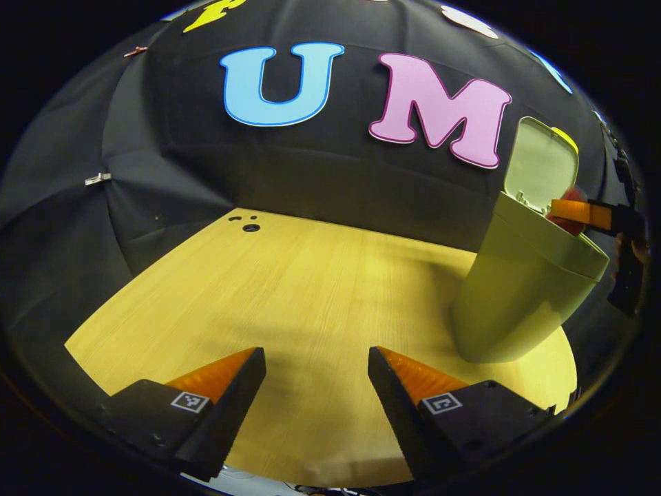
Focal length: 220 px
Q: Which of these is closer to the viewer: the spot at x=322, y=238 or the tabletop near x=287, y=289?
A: the tabletop near x=287, y=289
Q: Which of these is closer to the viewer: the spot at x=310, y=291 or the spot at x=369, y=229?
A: the spot at x=310, y=291
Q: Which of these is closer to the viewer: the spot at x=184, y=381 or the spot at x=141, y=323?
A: the spot at x=184, y=381
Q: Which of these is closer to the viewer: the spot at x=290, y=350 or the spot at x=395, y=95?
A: the spot at x=290, y=350
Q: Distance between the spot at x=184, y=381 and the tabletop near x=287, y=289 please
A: about 35 centimeters
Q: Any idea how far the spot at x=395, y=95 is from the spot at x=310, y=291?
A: about 55 centimeters
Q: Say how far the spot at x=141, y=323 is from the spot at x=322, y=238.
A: about 53 centimeters
